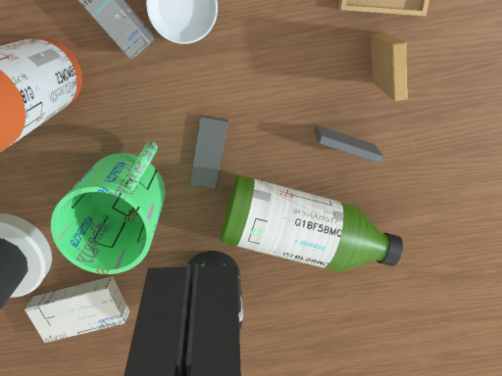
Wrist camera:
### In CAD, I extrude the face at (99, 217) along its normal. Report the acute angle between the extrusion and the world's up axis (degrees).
about 88°

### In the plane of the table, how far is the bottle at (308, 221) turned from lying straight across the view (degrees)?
about 16°

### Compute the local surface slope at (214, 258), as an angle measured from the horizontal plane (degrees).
about 86°

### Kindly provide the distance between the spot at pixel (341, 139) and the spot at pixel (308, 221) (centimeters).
about 7.8cm

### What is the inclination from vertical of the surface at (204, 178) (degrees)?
about 90°

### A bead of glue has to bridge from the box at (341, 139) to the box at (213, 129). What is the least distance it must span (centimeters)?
about 7.9cm

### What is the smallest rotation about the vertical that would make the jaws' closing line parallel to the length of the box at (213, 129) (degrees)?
about 79°

